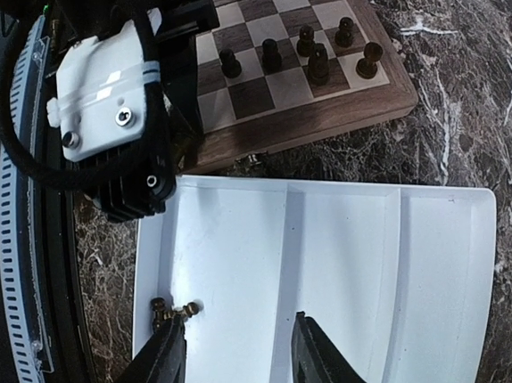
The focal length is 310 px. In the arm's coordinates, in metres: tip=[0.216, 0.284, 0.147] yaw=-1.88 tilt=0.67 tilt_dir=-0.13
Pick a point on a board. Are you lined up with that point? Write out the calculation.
Board: pixel (259, 111)
Spot straight below the gripper: (265, 282)
Error right in the image: about -0.001 m
Error up in the image: about 0.128 m
Image right, in the arm's axes = (cos(yaw), sin(yaw)) = (cos(-1.88), sin(-1.88)) = (-0.304, -0.953)
Image up, in the arm's axes = (-sin(yaw), cos(yaw)) = (0.953, -0.304)
Move = error right * image right + error up * image up = -0.001 * (-0.304, -0.953) + 0.128 * (0.953, -0.304) = (0.122, -0.038) m
New position = tip + move = (0.216, 0.284) + (0.122, -0.038) = (0.338, 0.246) m
Distance to move = sqrt(0.122^2 + (-0.038)^2) = 0.128 m
Lined up (within 0.02 m)? 0.128 >= 0.02, so no
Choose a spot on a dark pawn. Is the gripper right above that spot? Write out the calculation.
Dark pawn: pixel (366, 69)
Spot straight below the gripper: (265, 282)
Error right in the image: about 0.083 m
Error up in the image: about 0.155 m
Image right, in the arm's axes = (cos(yaw), sin(yaw)) = (cos(-1.88), sin(-1.88)) = (-0.304, -0.953)
Image up, in the arm's axes = (-sin(yaw), cos(yaw)) = (0.953, -0.304)
Move = error right * image right + error up * image up = 0.083 * (-0.304, -0.953) + 0.155 * (0.953, -0.304) = (0.122, -0.126) m
New position = tip + move = (0.216, 0.284) + (0.122, -0.126) = (0.338, 0.158) m
Distance to move = sqrt(0.122^2 + (-0.126)^2) = 0.175 m
Lined up (within 0.02 m)? 0.175 >= 0.02, so no
